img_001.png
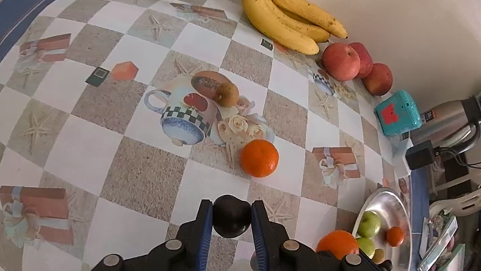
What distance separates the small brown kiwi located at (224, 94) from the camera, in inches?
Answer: 8.1 inches
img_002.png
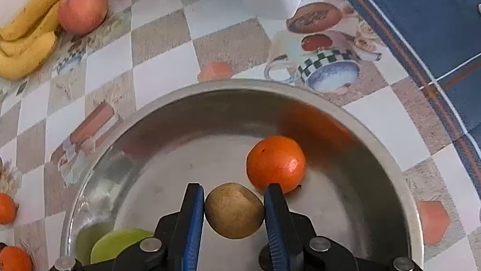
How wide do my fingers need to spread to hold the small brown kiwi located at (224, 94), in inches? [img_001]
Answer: 1.0 inches
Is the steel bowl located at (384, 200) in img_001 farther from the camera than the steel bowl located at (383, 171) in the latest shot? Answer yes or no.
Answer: Yes
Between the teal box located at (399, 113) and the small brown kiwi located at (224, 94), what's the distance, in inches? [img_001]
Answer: 14.3 inches
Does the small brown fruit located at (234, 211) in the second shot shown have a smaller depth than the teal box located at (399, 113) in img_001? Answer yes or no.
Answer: Yes
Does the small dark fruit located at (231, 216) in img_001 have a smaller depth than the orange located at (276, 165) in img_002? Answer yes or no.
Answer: Yes
